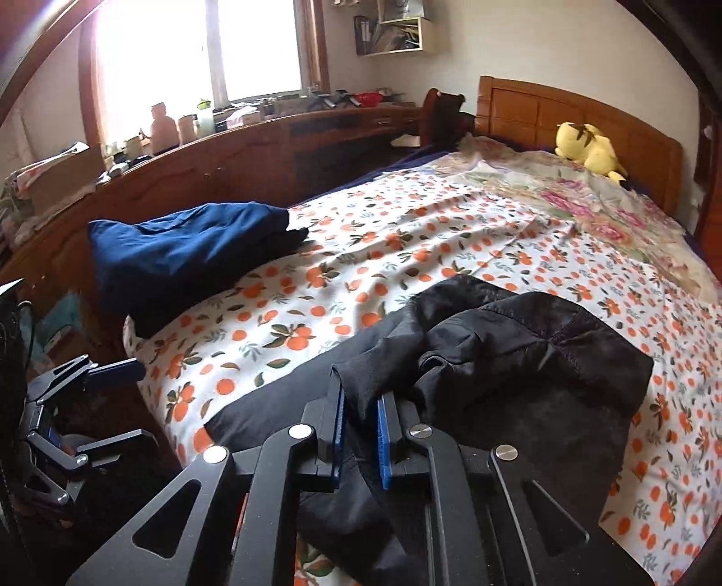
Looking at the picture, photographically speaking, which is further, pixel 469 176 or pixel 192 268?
pixel 469 176

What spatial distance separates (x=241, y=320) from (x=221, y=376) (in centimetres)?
9.9

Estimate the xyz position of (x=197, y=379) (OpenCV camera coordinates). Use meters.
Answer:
(-0.188, 0.082, 0.289)

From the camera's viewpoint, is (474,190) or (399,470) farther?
(474,190)

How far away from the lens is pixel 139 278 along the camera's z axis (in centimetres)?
32.0

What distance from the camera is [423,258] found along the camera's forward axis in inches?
18.27

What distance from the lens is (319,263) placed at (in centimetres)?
47.5

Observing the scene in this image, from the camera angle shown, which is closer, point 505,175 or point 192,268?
point 192,268

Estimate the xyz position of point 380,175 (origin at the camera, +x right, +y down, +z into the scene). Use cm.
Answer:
(7.6, -46.1, 91.2)

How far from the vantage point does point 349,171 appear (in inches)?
55.86

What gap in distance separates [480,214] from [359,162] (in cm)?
105.3

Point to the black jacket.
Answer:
(519, 361)

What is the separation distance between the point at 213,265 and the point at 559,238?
2.328ft

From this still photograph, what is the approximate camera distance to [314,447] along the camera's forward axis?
75mm

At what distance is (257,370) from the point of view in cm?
30.5

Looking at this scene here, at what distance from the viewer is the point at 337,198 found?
0.740m

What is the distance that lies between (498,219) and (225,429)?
65.4 centimetres

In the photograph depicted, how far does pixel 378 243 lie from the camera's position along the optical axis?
0.507 m
